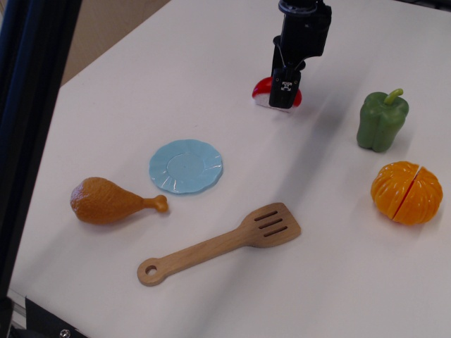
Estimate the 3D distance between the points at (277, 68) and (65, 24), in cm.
39.8
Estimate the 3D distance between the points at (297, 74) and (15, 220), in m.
0.35
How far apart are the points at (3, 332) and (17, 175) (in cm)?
7.9
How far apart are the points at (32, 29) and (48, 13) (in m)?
0.009
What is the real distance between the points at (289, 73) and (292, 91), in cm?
3.2
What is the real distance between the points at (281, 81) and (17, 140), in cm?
34.4
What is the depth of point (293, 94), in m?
0.49
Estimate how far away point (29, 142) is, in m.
0.18
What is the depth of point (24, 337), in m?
0.26
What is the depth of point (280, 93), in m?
0.49
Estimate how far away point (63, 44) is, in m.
0.17
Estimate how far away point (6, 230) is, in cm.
18.3
